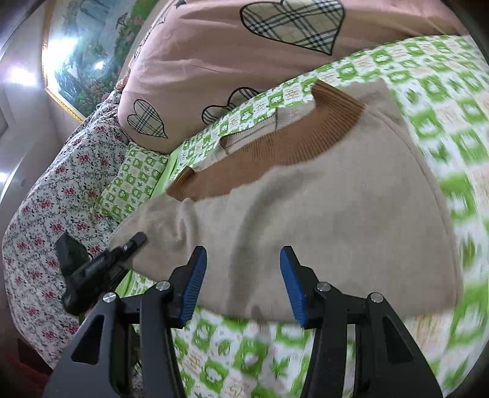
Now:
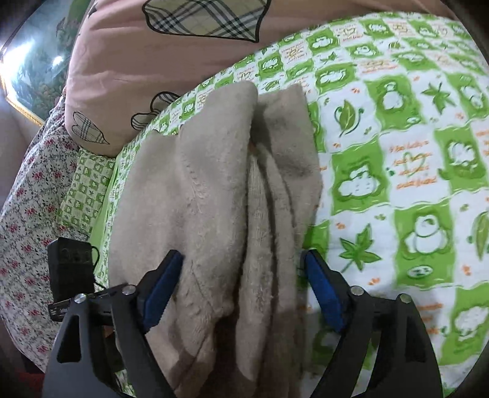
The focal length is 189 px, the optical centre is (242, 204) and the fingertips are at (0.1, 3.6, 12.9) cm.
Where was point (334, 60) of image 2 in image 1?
[395, 69]
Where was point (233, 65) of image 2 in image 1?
[314, 70]
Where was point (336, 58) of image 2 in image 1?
[395, 68]
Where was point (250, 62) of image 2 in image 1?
[330, 69]
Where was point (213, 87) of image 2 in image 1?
[299, 84]
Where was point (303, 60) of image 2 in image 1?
[372, 69]
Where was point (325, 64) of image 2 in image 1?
[390, 71]
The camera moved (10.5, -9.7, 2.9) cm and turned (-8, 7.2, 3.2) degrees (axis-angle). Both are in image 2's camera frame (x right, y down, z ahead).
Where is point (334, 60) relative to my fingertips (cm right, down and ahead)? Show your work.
In image 1: (395, 69)
Lens distortion: too large to triangulate
Depth by eye ≈ 12.5 cm
Right of the camera ≈ 8.8 cm
Down from the camera ≈ -13.7 cm
Offset = (right, down, depth) - fingertips = (8.8, -13.7, 12.5) - (0.1, 3.6, 12.9) = (8.7, -17.3, -0.4) cm
Between the fingers? no
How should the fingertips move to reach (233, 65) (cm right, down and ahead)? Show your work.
In image 1: (314, 70)
Lens distortion: too large to triangulate
Depth by eye ≈ 23.2 cm
Right of the camera ≈ -1.4 cm
Down from the camera ≈ -21.1 cm
Offset = (right, down, depth) - fingertips = (-1.4, -21.1, 23.2) - (0.1, 3.6, 12.9) = (-1.5, -24.7, 10.3) cm
Between the fingers? no
